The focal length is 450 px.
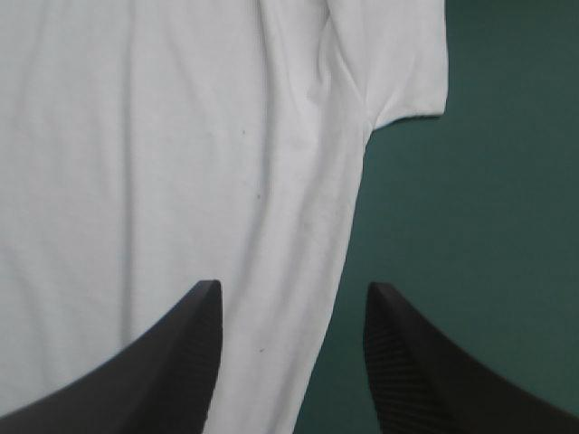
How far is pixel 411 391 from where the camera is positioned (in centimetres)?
8.4

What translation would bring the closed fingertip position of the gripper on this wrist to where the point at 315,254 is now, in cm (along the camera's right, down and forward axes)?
(1.8, 1.1, 20.3)

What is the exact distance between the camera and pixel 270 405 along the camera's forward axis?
0.299m

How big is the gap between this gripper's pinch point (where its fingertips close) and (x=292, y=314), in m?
0.197

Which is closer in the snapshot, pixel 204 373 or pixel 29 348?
pixel 204 373

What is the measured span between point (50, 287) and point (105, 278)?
0.039 m

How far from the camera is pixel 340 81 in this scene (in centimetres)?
36.5

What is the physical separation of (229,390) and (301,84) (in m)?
0.234

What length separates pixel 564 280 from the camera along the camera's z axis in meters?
0.325

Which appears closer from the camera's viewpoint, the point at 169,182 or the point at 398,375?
the point at 398,375

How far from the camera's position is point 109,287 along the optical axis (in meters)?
0.319

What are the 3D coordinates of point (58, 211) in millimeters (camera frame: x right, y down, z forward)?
(-172, 11, 337)

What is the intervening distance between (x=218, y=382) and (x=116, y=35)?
11.39 inches

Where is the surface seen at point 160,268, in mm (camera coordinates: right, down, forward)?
(-91, 52, 321)

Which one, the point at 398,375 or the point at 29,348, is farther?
the point at 29,348

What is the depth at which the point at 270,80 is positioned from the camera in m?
0.367

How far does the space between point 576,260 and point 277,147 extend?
23.5 centimetres

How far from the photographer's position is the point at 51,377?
0.998ft

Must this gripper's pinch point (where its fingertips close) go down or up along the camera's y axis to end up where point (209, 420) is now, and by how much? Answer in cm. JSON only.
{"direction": "down", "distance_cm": 11.5}

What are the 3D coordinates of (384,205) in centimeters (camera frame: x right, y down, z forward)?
(7.4, 0.7, 34.0)

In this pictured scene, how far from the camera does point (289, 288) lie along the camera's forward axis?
1.041ft

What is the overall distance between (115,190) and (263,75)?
149mm

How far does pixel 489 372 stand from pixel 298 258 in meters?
0.247

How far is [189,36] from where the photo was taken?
38.0 centimetres

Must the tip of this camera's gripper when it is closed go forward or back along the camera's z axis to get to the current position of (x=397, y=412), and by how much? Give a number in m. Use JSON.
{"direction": "back", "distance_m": 0.030}
